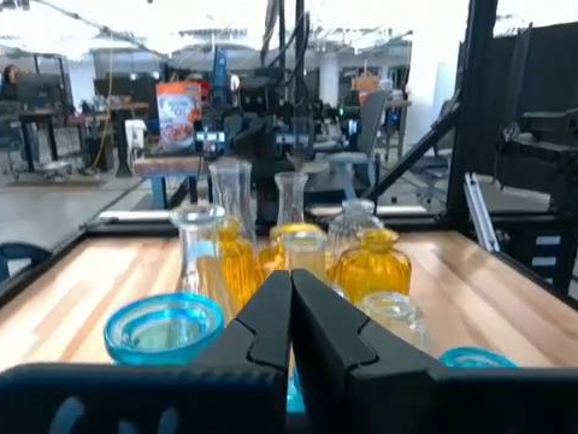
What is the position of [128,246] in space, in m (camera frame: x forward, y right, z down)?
(0.698, -0.298, 0.054)

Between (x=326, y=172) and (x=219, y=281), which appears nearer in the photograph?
(x=219, y=281)

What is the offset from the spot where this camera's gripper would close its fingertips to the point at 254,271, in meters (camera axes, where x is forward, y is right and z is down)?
(0.225, -0.031, 0.027)

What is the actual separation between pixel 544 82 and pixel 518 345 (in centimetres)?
420.6

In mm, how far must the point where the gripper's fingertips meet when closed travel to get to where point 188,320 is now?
64

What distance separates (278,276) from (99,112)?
5.698 metres

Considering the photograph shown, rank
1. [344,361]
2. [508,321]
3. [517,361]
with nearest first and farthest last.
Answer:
[344,361], [517,361], [508,321]

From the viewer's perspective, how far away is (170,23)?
4805 millimetres

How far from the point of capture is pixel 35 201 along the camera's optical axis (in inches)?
169.53

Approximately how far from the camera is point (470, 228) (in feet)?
2.480

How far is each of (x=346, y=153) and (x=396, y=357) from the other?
2.036 meters

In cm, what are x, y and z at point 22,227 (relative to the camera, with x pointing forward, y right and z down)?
(349.4, -253.8, 9.7)

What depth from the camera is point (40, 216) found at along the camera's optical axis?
3.775 m

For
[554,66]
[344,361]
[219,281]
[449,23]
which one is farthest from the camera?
[449,23]

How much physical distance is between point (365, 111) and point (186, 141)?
96.1 centimetres

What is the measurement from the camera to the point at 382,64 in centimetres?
460.7

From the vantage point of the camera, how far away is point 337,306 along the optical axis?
81 millimetres

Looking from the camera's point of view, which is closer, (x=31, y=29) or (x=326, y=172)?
(x=326, y=172)

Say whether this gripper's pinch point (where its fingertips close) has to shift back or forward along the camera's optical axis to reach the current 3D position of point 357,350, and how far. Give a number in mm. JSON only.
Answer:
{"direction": "back", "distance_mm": 46}

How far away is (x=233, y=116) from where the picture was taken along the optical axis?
1.875ft

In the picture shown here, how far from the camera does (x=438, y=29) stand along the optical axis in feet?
14.921

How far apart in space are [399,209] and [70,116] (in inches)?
208.60

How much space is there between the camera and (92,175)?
5.454 metres

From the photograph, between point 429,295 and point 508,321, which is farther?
point 429,295

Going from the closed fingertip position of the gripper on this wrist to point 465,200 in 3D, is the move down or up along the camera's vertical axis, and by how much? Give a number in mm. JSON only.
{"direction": "up", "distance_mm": 50}

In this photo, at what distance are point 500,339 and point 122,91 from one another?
17.891ft

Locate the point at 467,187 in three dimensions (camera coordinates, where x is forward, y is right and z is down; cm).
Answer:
(74.2, 32.6, -5.4)
